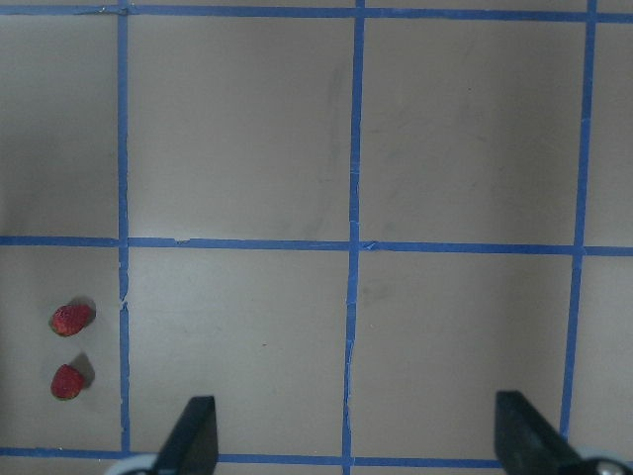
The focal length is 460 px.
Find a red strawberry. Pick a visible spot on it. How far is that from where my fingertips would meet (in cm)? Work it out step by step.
Where the fingertips would meet: pixel (352, 404), depth: about 16.0 cm
Red strawberry: pixel (66, 385), depth: about 46.8 cm
Ahead = object depth - fingertip depth = 46.8 - 16.0 = 30.8 cm
Right of the fingertips: about -26.9 cm
Down from the fingertips: about 9.2 cm
Total distance = sqrt(ahead^2 + right^2 + down^2) = sqrt(30.8^2 + (-26.9)^2 + 9.2^2) = 41.9 cm
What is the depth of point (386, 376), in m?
0.49
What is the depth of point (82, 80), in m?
0.47
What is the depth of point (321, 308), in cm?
48.5
